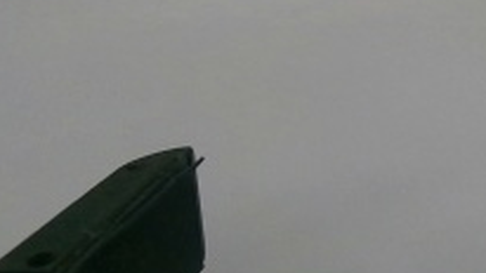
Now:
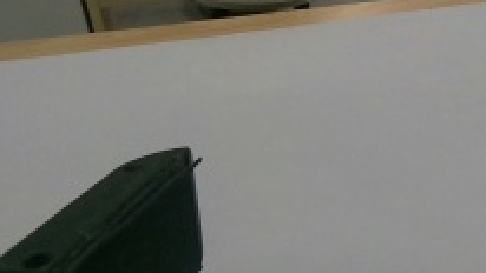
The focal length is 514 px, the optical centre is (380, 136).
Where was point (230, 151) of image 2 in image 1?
[149, 92]
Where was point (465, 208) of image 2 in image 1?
[405, 150]
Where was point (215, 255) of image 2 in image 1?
hidden
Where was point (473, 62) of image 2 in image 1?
out of view
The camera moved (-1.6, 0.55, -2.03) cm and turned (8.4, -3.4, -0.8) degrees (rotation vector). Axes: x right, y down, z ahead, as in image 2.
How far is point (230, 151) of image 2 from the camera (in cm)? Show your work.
Match in image 1: (149, 92)
Lens distortion: small
With the camera's turn undone = (149, 92) rotated by (-8.4, 3.4, 0.8) degrees = (185, 165)
Parallax in x = 185 - 230 = -45 px
Pixels from centre = 185 - 380 = -195 px
Depth = (focal length * move right - pixels from centre * move ahead) / parallax = (514 * (-1.6) - (-195) * (-2.03)) / (-45) = (-822.4 - 395.85) / (-45) = -1218.25 / (-45) = 27.1 cm
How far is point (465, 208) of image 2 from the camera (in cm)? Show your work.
Match in image 1: (405, 150)
Lens distortion: small
With the camera's turn undone = (405, 150) rotated by (-8.4, 3.4, 0.8) degrees = (436, 227)
Parallax in x = 436 - 465 = -29 px
Pixels from centre = 436 - 380 = 56 px
Depth = (focal length * move right - pixels from centre * move ahead) / parallax = (514 * (-1.6) - 56 * (-2.03)) / (-29) = (-822.4 - (-113.68)) / (-29) = -708.72 / (-29) = 24.4 cm
